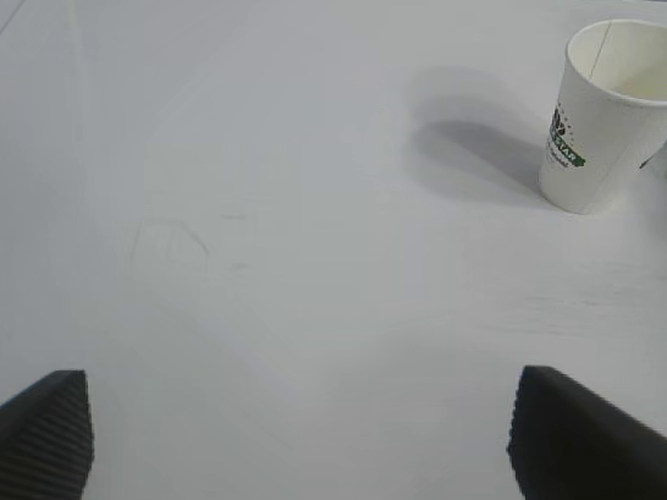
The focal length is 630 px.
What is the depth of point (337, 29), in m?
0.624
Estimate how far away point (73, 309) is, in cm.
43.3
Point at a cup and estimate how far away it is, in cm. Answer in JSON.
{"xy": [600, 148], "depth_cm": 41.3}
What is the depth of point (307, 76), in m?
0.581
